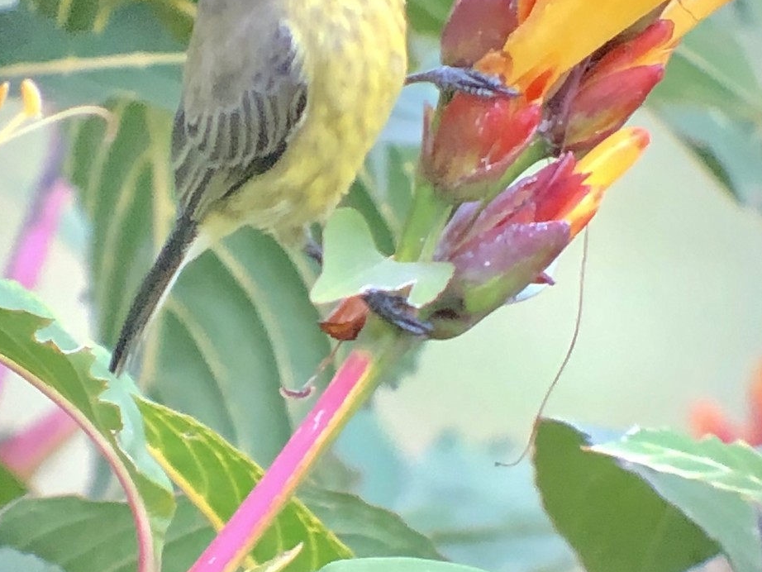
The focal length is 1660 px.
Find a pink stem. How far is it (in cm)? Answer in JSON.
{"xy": [25, 274], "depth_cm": 36.0}
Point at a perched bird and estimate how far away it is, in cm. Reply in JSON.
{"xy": [277, 39], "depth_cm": 31.5}
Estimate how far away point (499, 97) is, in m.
0.215
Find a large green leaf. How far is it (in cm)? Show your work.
Position in the image: (207, 302)
Edges: (88, 126), (288, 436)
Size in the image = √((288 − 88)² + (436 − 126)²) = 369 px
Actual size ≈ 7.6 cm
Depth = focal length × actual size ÷ size in the image = 1660 × 7.6 ÷ 369 = 34.2 cm
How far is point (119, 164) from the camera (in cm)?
34.9
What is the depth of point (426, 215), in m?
0.219
